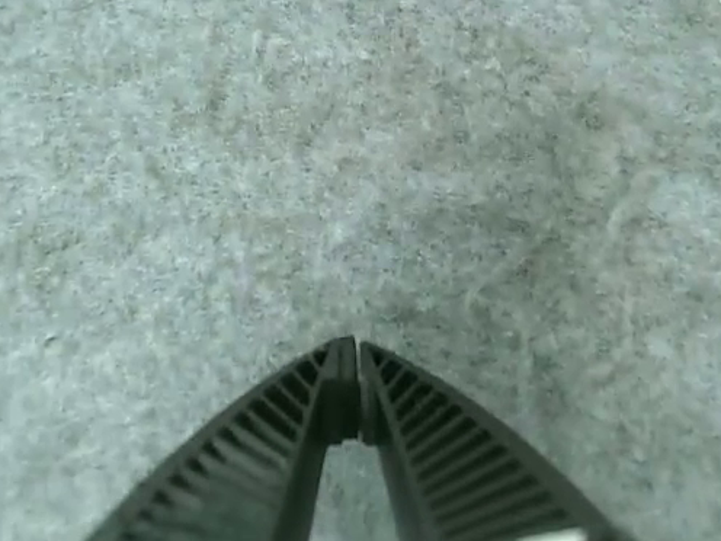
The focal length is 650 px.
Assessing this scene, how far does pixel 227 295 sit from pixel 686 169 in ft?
0.416

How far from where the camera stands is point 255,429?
4.17 inches

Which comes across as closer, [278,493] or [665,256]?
[278,493]

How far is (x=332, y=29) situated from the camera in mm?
181

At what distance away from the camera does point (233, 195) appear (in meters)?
0.167

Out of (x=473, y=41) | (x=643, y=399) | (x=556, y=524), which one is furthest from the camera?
(x=473, y=41)

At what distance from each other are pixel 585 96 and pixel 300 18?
82 mm

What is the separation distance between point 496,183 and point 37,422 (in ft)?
0.403

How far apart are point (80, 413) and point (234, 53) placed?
0.098m

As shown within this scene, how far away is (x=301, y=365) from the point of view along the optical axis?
124 millimetres

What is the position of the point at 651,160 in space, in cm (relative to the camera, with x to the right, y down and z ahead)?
(8.0, -3.0, 17.6)

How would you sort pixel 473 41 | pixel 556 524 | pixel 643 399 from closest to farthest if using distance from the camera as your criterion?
pixel 556 524, pixel 643 399, pixel 473 41

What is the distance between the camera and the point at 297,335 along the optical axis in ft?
0.520

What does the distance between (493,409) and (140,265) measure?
92 mm

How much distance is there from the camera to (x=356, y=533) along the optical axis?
148 mm

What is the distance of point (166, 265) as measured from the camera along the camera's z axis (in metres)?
0.162

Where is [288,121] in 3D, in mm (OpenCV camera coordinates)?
(-19, -39, 173)

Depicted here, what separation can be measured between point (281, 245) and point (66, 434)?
63 mm

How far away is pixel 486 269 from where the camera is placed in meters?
0.165

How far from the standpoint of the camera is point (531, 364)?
0.524ft

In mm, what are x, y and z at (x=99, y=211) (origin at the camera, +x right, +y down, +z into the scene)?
(-64, -15, 164)

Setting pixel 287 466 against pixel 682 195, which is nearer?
pixel 287 466

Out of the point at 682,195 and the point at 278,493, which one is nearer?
the point at 278,493
